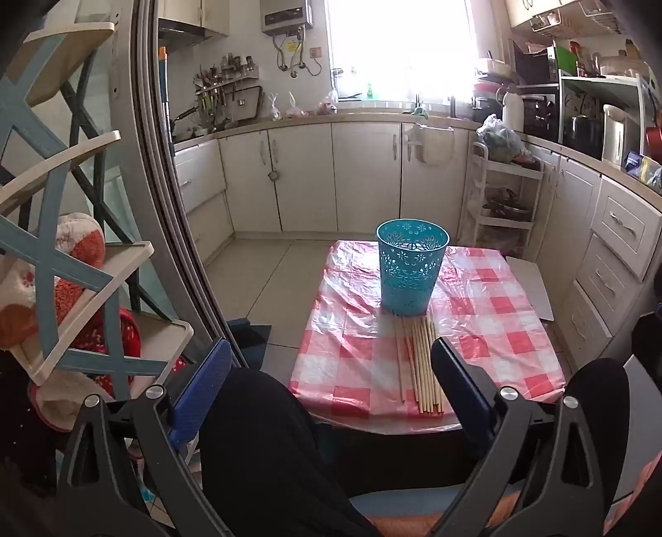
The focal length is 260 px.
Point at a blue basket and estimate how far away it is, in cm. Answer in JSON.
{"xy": [405, 284], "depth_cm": 43.8}
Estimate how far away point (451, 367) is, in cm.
8.6
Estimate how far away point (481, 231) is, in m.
1.16
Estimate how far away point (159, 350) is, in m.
0.34
